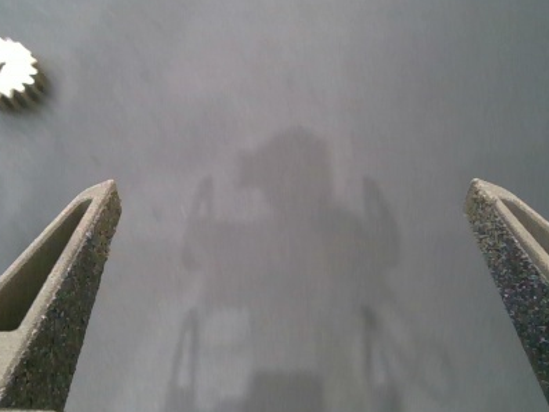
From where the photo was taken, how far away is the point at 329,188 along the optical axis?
29.2 centimetres

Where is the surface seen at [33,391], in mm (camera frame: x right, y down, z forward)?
(-41, 31, 72)

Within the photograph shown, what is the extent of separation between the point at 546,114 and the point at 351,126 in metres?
0.134

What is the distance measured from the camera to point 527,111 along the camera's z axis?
12.40 inches

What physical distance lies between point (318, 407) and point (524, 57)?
0.909ft

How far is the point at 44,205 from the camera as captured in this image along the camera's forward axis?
28.2cm

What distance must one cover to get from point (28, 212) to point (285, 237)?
0.166m

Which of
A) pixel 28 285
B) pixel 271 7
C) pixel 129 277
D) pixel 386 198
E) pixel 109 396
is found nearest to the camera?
pixel 28 285

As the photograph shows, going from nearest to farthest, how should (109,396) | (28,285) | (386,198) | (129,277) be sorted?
1. (28,285)
2. (109,396)
3. (129,277)
4. (386,198)

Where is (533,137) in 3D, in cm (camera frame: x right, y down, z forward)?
(17.2, -4.6, 30.9)

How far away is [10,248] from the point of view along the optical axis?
272mm

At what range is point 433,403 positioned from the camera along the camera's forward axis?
0.255 meters

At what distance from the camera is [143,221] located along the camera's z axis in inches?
11.04

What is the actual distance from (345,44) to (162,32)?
5.20 inches

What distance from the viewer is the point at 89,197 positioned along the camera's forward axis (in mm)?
111

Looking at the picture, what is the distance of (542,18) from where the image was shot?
0.339 meters

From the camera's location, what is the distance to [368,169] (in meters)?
0.297

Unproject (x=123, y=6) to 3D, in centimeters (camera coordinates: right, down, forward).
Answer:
(-11.2, -14.9, 33.0)

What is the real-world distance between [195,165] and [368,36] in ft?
0.514

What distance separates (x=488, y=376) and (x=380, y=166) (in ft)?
0.459

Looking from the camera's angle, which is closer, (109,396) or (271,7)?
(109,396)

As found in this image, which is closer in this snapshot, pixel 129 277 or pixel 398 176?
pixel 129 277

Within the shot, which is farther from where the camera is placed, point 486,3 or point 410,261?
point 486,3
